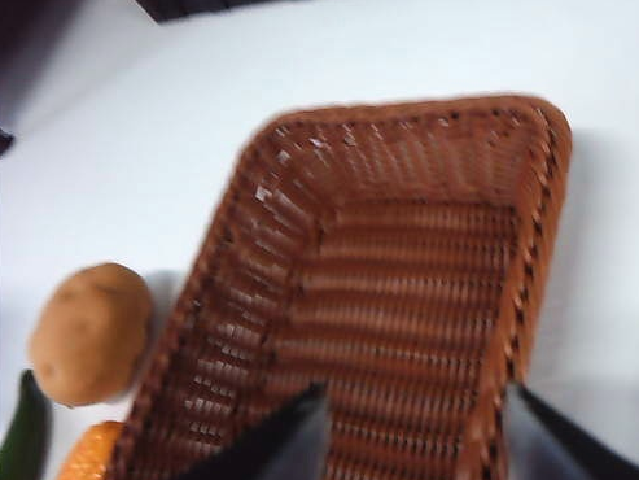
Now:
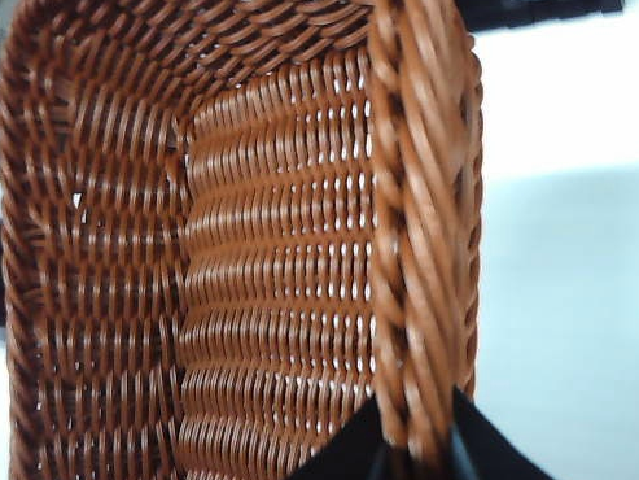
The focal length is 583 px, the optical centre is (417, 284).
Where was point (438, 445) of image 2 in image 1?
on the gripper
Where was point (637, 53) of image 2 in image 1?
out of view
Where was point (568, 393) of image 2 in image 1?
hidden
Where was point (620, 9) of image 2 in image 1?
out of view
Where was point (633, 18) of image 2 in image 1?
out of view
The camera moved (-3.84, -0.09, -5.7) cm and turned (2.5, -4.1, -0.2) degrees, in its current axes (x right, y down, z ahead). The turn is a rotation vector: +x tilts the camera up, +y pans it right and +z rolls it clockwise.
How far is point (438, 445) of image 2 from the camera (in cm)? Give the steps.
Match in image 1: it moves with the camera, so can't triangulate
Depth by eye ≈ 10.6 cm
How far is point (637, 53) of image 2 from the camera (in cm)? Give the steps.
Match in image 1: out of view, so can't triangulate
Depth by eye ≈ 45.2 cm
